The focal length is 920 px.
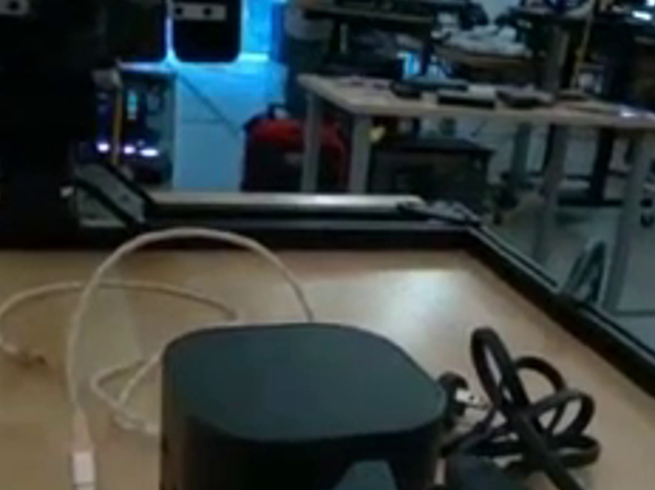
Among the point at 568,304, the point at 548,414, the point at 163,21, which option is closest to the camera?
the point at 548,414

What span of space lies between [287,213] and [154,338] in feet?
0.87

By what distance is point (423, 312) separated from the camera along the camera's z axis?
663 millimetres

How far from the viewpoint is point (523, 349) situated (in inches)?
24.30

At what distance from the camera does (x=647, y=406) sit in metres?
0.55

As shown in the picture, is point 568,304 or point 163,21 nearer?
point 163,21

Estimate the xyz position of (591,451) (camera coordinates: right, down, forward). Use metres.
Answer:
(0.135, 0.107, 0.464)

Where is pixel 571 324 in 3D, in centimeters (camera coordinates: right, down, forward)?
(17.5, 5.8, 65.7)

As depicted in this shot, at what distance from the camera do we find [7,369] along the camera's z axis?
514mm

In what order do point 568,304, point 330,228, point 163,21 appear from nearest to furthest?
1. point 163,21
2. point 568,304
3. point 330,228

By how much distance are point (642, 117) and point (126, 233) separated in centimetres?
270.6

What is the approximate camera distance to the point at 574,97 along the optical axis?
11.093ft

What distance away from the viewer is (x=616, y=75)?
3999mm

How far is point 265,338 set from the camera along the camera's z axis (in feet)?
0.61

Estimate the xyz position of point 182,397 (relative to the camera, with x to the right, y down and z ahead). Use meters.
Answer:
(-0.026, 0.028, 0.163)

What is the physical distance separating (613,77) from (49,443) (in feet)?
12.77

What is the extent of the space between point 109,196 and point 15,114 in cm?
9.4

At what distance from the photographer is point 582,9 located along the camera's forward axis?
3964mm

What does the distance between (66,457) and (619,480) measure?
0.905 ft

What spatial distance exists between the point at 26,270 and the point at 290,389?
0.54 metres

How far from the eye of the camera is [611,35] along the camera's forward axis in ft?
13.08
